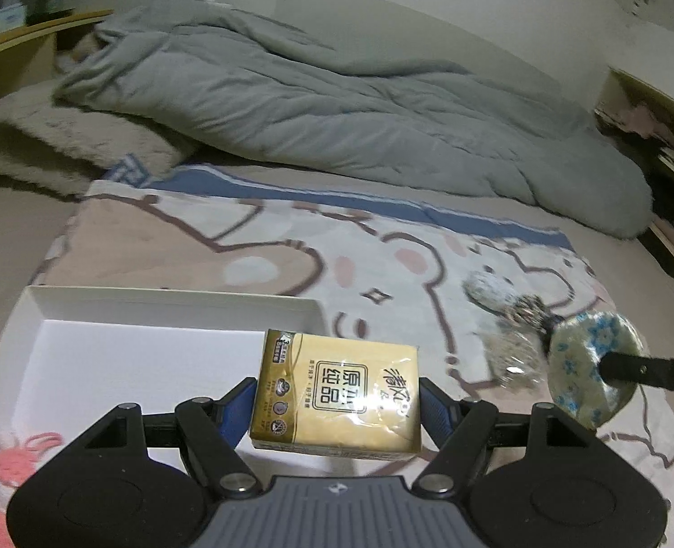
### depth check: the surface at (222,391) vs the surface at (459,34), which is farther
It would be the surface at (459,34).

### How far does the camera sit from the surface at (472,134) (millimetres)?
Somewhere near 719mm.

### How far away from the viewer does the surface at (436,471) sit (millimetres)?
Close to 61mm.

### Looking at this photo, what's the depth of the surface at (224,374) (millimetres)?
The surface at (224,374) sits about 287mm away.

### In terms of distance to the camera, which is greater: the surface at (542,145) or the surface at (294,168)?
That would be the surface at (542,145).

